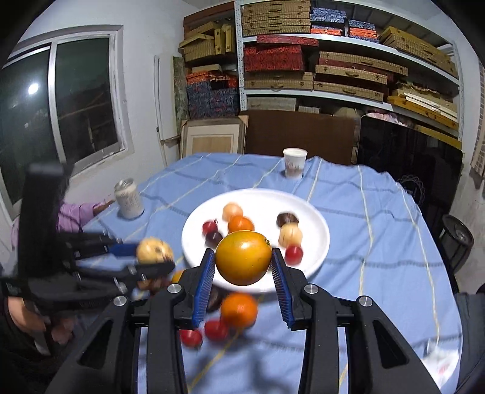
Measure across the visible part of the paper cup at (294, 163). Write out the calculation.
Physical span ≈ 6.1 cm
Opposite edges: (284, 161), (304, 165)
Span in the image = √((304 − 284)² + (165 − 161)²) = 20 px
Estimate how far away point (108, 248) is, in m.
0.159
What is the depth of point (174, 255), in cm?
31.7
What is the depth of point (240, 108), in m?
1.411
